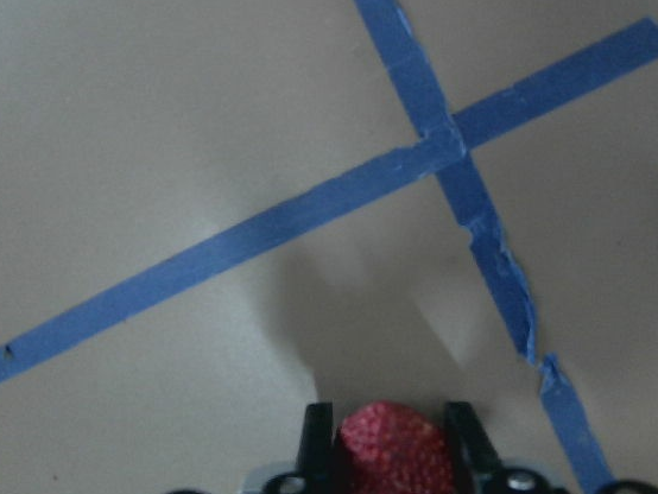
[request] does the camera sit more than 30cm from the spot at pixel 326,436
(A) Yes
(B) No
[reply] (B) No
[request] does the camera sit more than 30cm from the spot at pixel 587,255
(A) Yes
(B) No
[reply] (B) No
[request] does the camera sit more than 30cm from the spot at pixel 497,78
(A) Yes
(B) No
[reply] (B) No
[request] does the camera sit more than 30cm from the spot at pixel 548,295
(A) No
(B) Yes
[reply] (A) No
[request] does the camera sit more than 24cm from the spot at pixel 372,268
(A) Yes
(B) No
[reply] (B) No
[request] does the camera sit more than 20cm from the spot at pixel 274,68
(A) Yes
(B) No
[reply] (B) No
